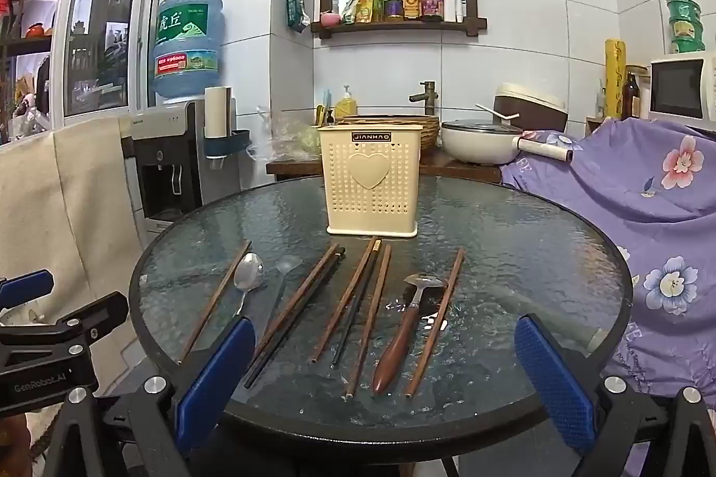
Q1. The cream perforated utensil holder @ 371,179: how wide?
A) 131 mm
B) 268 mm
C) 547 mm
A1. A

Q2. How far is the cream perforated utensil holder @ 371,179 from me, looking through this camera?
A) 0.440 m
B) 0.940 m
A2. A

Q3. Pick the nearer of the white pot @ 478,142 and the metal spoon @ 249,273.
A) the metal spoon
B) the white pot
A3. A

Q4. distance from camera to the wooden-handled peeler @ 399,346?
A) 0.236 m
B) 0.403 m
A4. A

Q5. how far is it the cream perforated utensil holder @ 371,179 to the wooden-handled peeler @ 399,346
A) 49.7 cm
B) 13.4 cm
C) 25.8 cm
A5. C

